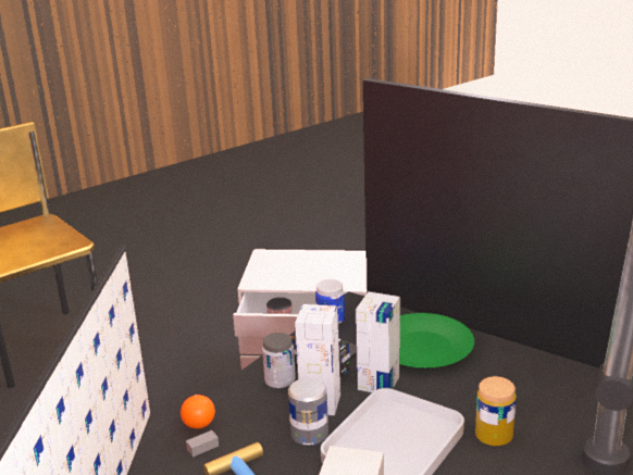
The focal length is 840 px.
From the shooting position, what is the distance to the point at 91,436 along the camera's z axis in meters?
1.205

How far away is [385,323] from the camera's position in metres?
1.680

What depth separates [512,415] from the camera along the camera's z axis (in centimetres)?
157.3

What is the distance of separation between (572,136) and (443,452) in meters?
0.712

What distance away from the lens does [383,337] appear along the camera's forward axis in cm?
169.6

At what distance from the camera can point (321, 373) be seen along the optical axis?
1663mm

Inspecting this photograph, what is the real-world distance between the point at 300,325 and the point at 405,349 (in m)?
0.371

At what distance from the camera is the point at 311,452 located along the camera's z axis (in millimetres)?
1603

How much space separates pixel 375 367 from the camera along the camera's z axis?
5.693ft

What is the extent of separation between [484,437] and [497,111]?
0.707 meters

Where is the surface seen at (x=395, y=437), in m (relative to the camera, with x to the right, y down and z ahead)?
(0.153, 0.387, 1.626)

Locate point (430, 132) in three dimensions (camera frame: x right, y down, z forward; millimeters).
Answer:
(266, -246, 1961)

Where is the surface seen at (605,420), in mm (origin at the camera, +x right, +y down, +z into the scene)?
(511, 323, 1474)

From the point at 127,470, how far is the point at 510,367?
862mm

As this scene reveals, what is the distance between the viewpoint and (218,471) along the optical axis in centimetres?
154.6

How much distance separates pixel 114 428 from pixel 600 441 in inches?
33.28

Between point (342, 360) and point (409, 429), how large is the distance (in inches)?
9.30

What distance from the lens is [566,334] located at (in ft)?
6.379
